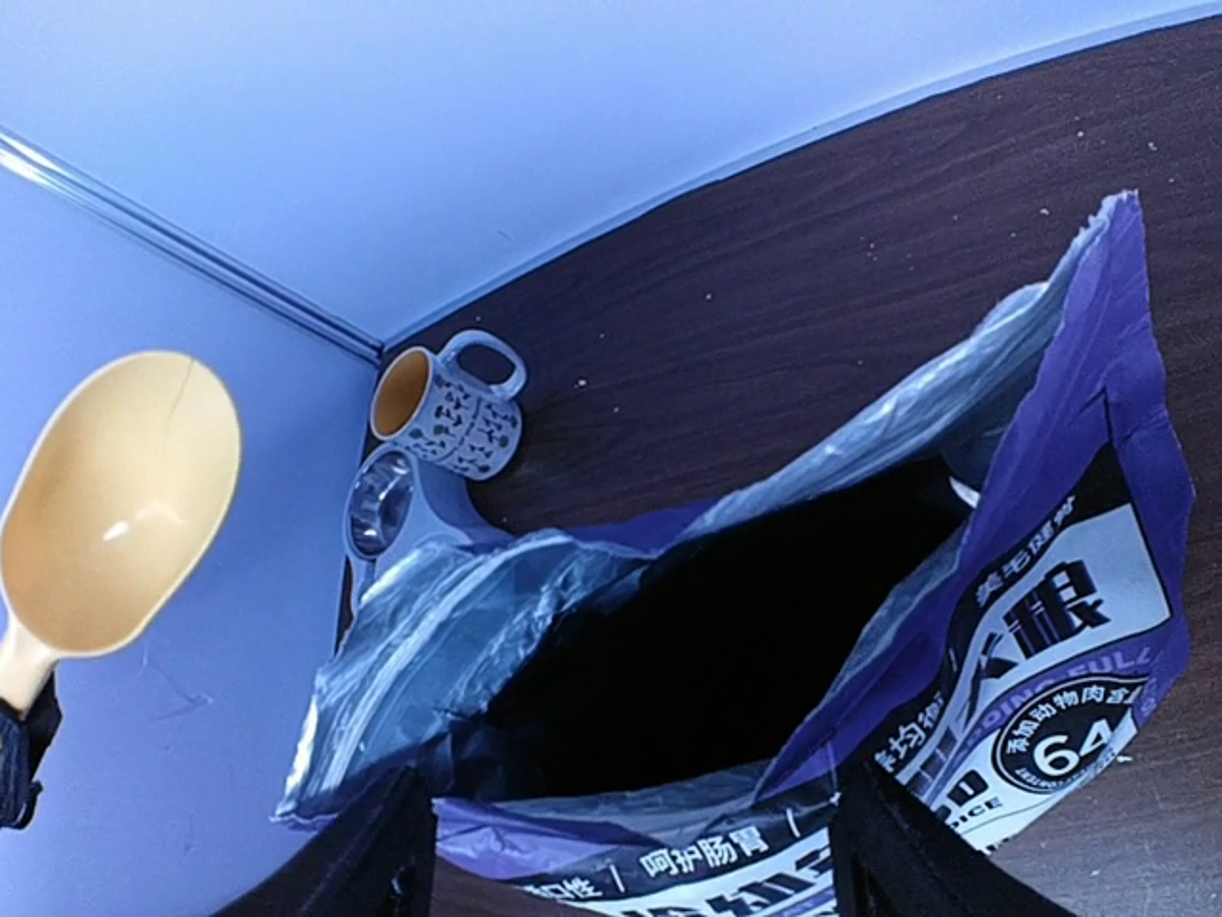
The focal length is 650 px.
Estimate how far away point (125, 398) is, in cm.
13.0
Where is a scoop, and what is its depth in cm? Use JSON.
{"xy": [121, 497], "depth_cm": 14.7}
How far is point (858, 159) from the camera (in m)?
0.486
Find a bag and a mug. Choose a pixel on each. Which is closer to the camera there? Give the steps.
Bag: pixel (1020, 553), depth: about 12.5 cm
Mug: pixel (455, 421), depth: about 54.0 cm
Compare the depths: 12.5 < 54.0
Closer: bag
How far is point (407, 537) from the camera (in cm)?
57.5
